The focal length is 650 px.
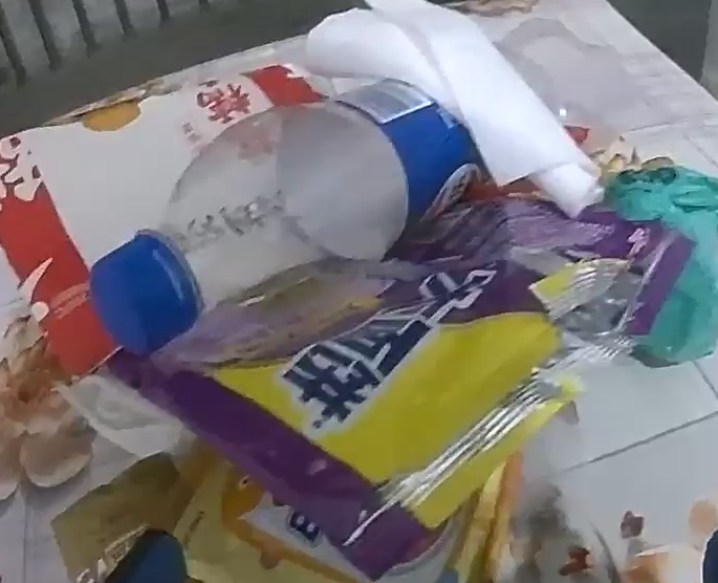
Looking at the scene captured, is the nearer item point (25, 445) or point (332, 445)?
point (332, 445)

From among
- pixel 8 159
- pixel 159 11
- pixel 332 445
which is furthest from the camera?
pixel 159 11

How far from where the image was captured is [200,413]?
0.155 metres

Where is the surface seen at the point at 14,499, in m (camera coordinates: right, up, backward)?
(-0.162, -0.090, -0.256)

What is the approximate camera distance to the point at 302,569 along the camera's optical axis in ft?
0.606

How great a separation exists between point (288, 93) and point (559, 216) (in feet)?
0.491

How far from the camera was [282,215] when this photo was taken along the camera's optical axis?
256mm

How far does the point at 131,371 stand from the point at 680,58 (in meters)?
1.406

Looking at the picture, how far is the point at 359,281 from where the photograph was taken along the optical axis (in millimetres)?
230

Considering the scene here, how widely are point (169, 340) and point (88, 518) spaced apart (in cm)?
8.7

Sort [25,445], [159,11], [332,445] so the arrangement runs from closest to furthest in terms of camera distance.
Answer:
[332,445] → [25,445] → [159,11]

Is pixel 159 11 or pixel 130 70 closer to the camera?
pixel 130 70

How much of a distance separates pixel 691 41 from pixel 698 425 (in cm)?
130.5

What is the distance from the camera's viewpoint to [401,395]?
14.3 cm

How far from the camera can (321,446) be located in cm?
13.6

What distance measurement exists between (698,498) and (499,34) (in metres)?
0.400

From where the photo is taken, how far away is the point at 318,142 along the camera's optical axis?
23.0 cm

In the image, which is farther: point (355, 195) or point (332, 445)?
point (355, 195)

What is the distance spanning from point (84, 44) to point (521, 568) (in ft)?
8.262

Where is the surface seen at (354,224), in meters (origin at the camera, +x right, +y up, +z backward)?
(-0.002, 0.025, -0.241)

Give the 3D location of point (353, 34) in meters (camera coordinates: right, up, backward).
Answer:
(-0.005, 0.112, -0.266)

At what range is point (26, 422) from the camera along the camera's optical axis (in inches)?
11.34

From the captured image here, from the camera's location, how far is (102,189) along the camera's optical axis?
254 millimetres
